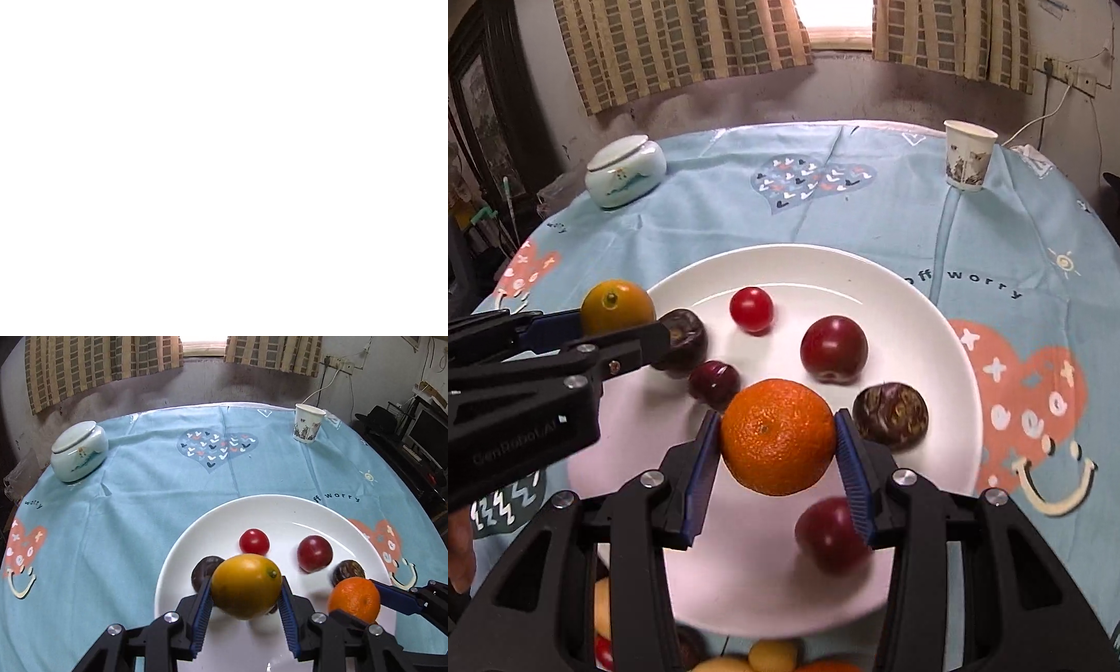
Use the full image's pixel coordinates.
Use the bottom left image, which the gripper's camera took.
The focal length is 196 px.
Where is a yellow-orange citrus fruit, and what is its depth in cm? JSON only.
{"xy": [246, 586], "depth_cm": 9.3}
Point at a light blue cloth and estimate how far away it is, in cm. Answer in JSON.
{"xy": [133, 494], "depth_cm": 26.1}
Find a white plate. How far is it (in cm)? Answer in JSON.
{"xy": [213, 663], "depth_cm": 14.6}
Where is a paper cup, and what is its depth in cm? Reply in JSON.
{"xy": [309, 423], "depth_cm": 36.9}
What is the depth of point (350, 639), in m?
0.066
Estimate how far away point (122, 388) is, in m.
0.638
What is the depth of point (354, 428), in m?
1.059
